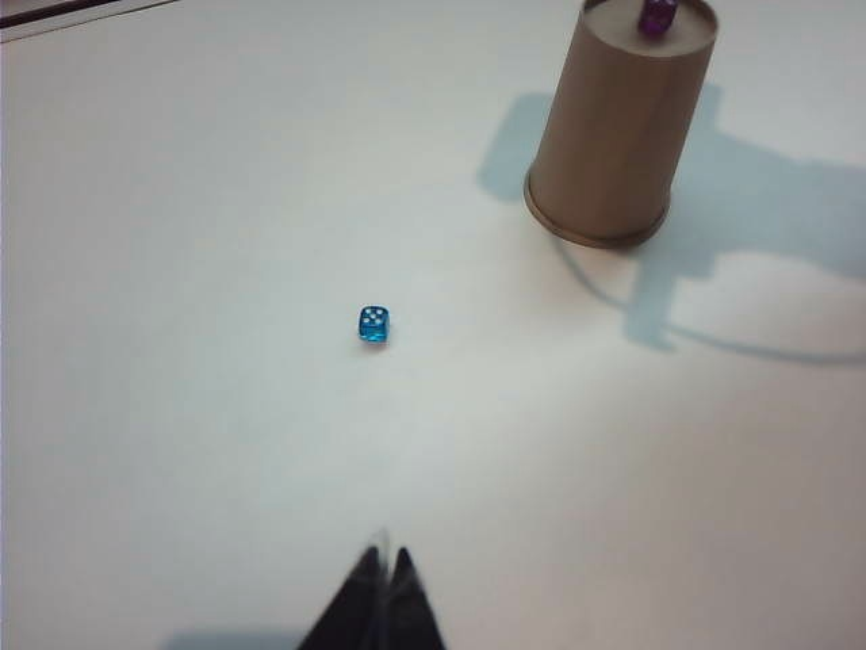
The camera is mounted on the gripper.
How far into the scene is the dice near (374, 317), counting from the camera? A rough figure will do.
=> 26cm
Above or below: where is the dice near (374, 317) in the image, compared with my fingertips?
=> above
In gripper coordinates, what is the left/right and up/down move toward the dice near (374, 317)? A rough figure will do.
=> left 2cm and down 4cm
